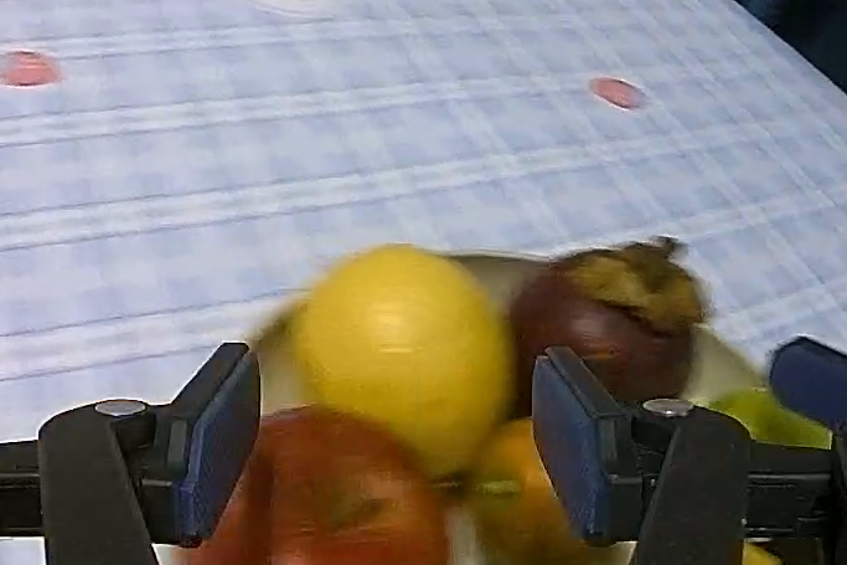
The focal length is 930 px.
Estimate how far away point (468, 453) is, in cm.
22.0
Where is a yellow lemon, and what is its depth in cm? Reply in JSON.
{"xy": [399, 340], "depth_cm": 21.7}
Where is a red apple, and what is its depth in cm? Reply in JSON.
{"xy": [331, 532], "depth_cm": 16.4}
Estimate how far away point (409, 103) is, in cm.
38.3
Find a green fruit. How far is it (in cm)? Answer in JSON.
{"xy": [771, 407], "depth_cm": 22.6}
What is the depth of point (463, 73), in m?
0.41
